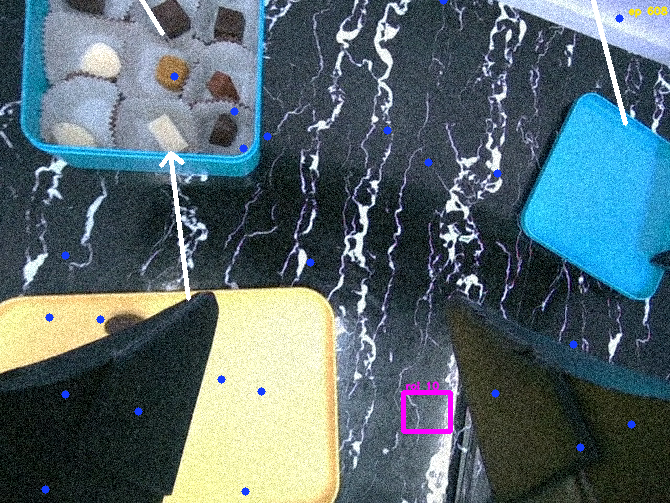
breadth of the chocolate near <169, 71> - 0.027 meters
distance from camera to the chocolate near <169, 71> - 0.368 meters
